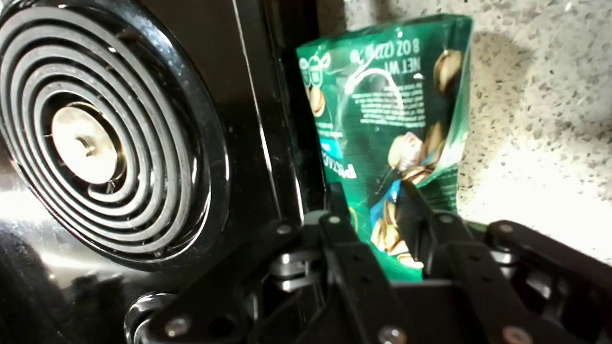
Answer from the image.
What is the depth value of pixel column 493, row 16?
The camera is 7.6 in from pixel column 493, row 16.
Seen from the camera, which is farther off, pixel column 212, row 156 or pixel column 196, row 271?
Pixel column 196, row 271, by depth.
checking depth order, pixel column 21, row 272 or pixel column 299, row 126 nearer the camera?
Pixel column 299, row 126 is the nearer one.
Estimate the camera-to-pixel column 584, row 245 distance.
Looks like 8.7 in.
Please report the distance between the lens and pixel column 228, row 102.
8.2 in from the camera.
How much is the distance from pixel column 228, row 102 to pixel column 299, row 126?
Around 1.7 in, point to point.
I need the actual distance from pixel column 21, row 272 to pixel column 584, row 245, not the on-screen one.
I get 21.1 in.
